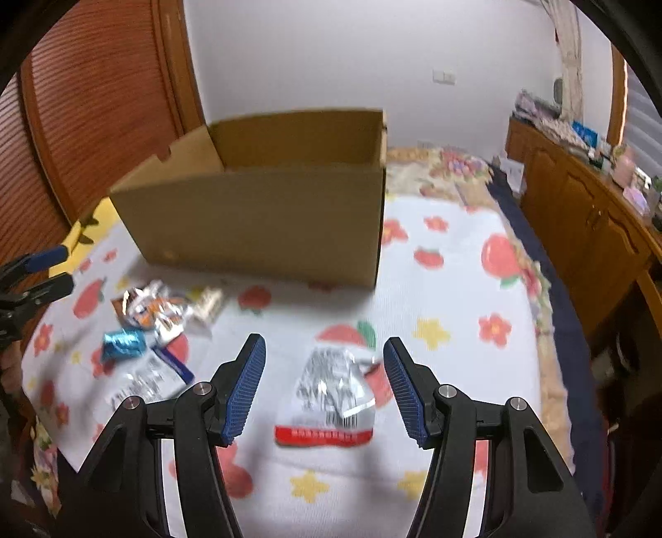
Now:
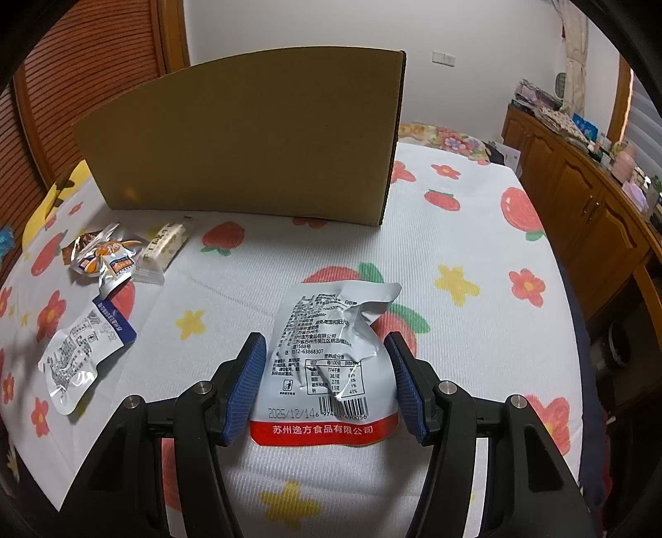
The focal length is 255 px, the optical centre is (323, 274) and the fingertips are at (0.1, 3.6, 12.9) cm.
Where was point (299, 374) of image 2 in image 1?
[316, 398]
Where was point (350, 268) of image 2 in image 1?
[351, 326]
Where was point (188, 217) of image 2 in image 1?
[224, 282]
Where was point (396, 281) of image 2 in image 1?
[385, 334]
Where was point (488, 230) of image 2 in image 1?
[466, 282]
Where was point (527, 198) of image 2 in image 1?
[510, 241]
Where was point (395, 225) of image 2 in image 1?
[388, 285]
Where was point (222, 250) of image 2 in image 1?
[255, 311]
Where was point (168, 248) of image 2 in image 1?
[212, 310]
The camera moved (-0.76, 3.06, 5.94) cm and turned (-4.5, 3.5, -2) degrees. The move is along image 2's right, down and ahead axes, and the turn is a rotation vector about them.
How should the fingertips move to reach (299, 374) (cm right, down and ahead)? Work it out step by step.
In image 1: (316, 398)
Lens distortion: small
Without the rotation = (316, 398) rotated by (4.5, -3.5, 2) degrees = (297, 374)
Parallax in x = 297 - 299 = -2 px, too small to triangulate
Depth ≈ 9.8 cm
Right of the camera ≈ -1.0 cm
Down from the camera ≈ 4.1 cm
From the fingertips = (right, down, depth) - fingertips = (-1.0, 4.1, 9.8) - (0.1, 3.6, 12.9) = (-1.1, 0.5, -3.1) cm
Would closing now pinch that exact spot? maybe
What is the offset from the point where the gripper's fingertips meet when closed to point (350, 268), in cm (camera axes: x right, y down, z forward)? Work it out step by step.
In image 1: (351, 326)
Lens distortion: small
Without the rotation = (351, 326) rotated by (4.5, -3.5, 2) degrees = (334, 306)
Parallax in y = 306 - 268 = 38 px
Pixels from centre = 306 - 274 = 32 px
Depth = (focal length × move down - pixels from centre × move ahead) / parallax = (255 × 3.06 - 32 × 5.94) / 38 = (780.3 - 190.08) / 38 = 590.22 / 38 = 15.5 cm
Right of the camera = (x - centre x) × depth / focal length = (350 - 323) × 15.5 / 255 = 1.6 cm
Down from the camera = (y - centre y) × depth / focal length = (268 - 274) × 15.5 / 255 = -0.4 cm
From the fingertips = (right, down, depth) - fingertips = (1.6, -0.4, 15.5) - (0.1, 3.6, 12.9) = (1.5, -4.0, 2.6) cm
Would closing now pinch that exact spot? no
